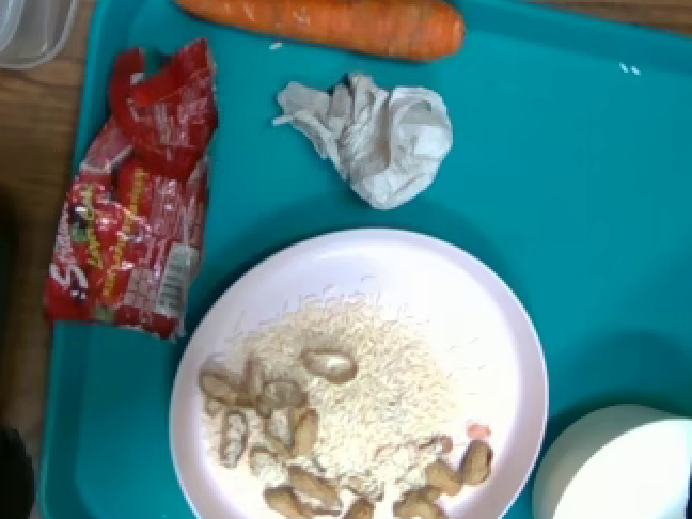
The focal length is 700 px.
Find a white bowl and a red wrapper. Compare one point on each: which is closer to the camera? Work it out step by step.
White bowl: at (631, 507), depth ≈ 39.1 cm
Red wrapper: at (133, 218), depth ≈ 30.1 cm
Comparison: 30.1 < 39.1
Answer: red wrapper
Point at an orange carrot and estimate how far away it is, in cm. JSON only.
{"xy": [317, 20], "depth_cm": 30.4}
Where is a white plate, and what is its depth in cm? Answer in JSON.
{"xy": [359, 409], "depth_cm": 33.9}
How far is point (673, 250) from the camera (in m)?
0.377
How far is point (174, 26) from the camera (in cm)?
31.3
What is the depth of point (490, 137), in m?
0.349
